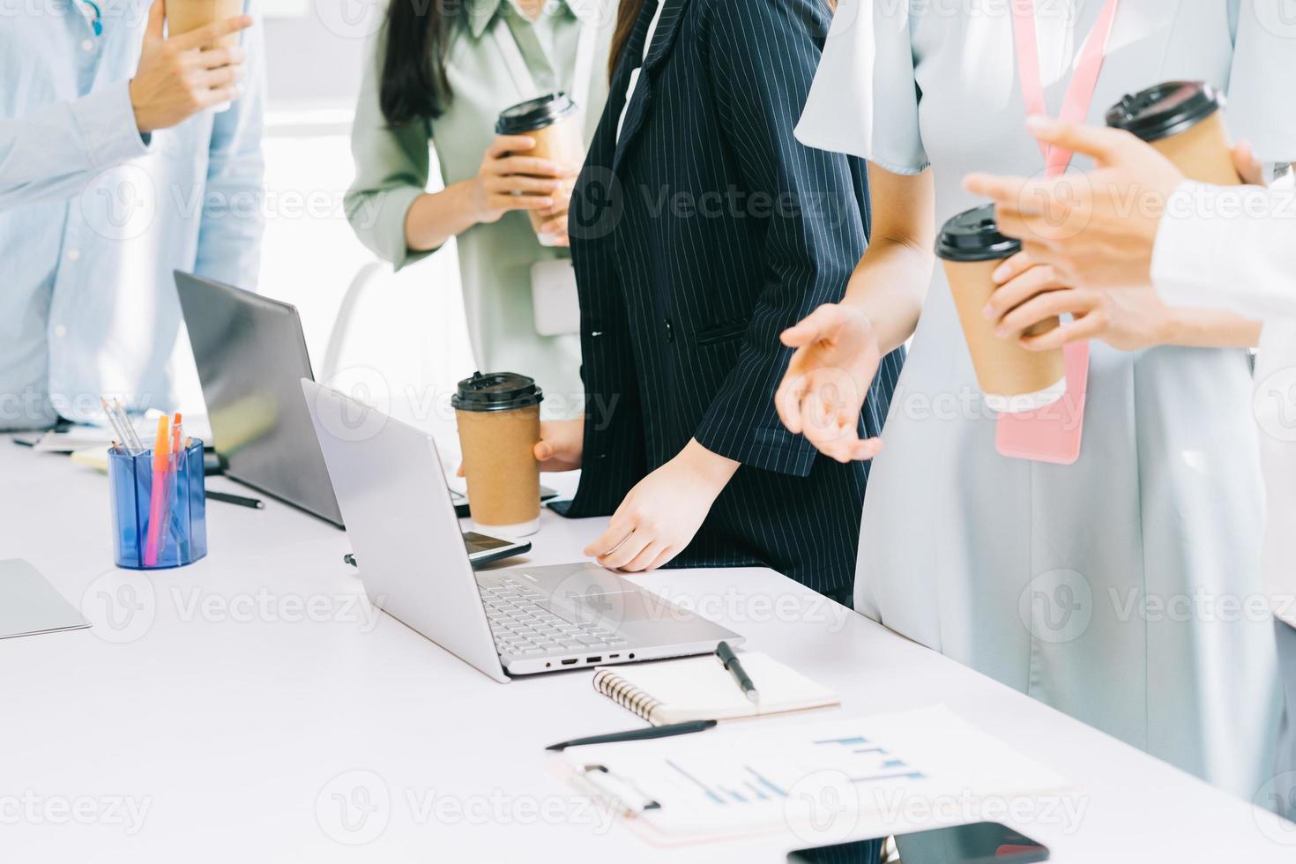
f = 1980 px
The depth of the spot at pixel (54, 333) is 2.51 meters.
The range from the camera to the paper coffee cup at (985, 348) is 1.45 meters.
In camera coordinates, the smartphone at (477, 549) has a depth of 1.86 meters.
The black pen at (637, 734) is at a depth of 1.41 meters.
